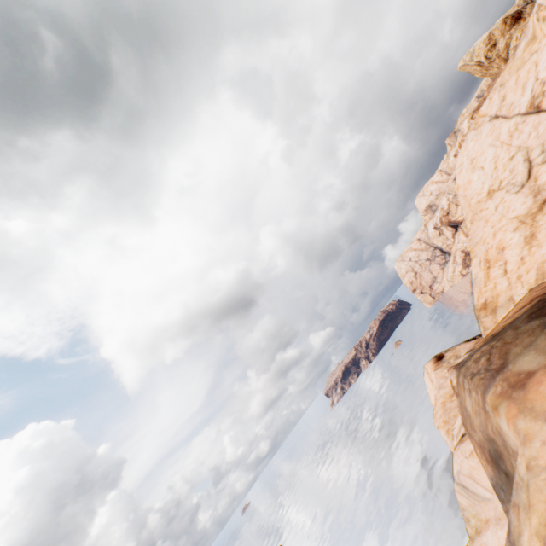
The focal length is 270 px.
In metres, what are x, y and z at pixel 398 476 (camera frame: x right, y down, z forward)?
(27.61, 44.65, 59.91)

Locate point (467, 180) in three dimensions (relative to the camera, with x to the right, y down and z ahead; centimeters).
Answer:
(1060, -503, 1484)

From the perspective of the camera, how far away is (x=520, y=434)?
5031 millimetres

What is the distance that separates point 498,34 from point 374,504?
366 feet

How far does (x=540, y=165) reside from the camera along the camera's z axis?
11203 mm

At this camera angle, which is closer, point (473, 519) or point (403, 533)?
point (473, 519)

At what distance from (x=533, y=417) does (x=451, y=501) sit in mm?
53801

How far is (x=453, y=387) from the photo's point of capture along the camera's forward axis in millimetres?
8766

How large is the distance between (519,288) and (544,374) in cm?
823

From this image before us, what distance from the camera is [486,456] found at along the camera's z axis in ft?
22.0

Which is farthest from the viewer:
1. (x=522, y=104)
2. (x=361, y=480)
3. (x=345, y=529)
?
(x=361, y=480)

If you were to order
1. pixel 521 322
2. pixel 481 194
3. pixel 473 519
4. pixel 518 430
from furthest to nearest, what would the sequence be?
pixel 481 194 → pixel 473 519 → pixel 521 322 → pixel 518 430

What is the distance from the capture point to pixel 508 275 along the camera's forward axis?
12.0 metres

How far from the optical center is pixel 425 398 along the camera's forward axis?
74.3 metres

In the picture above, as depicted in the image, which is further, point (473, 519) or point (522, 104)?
point (522, 104)

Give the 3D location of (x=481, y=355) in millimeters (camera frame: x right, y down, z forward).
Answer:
(5683, 2243, 7438)

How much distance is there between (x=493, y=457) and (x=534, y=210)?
10300mm

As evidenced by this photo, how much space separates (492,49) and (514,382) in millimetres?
93526

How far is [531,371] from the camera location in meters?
5.58

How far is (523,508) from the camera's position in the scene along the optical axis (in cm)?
450

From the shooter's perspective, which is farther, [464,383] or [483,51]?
[483,51]

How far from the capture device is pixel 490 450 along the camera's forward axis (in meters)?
6.39

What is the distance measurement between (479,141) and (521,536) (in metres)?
16.6
